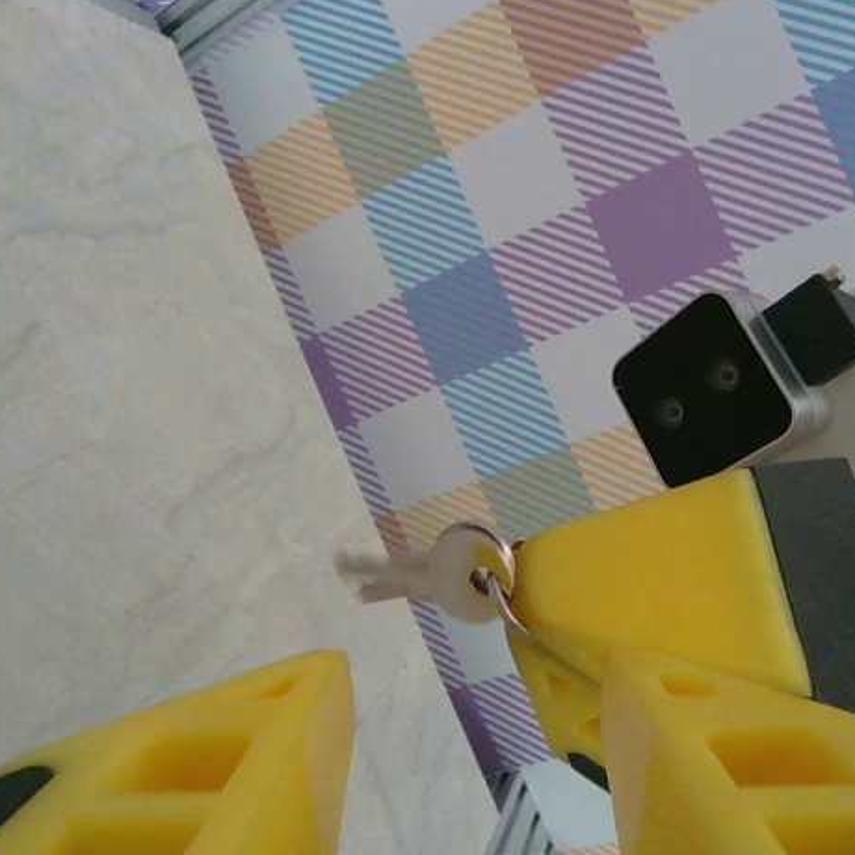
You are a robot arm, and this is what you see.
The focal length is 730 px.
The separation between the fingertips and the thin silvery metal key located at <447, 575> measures 2.1 cm.
